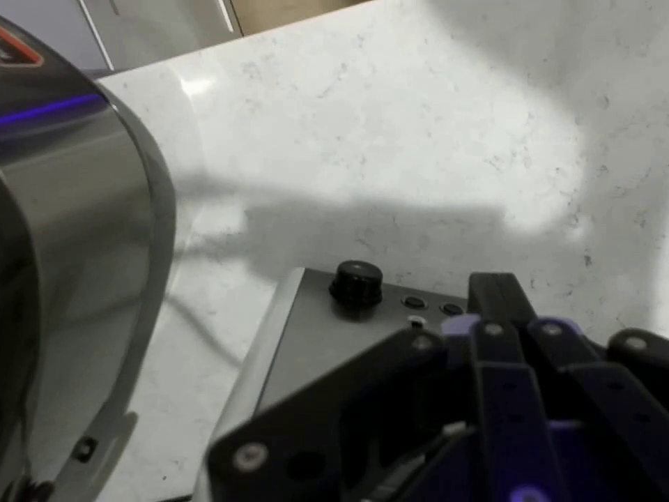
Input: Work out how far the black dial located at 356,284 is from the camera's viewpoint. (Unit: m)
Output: 0.272 m.
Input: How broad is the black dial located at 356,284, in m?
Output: Around 0.027 m across.
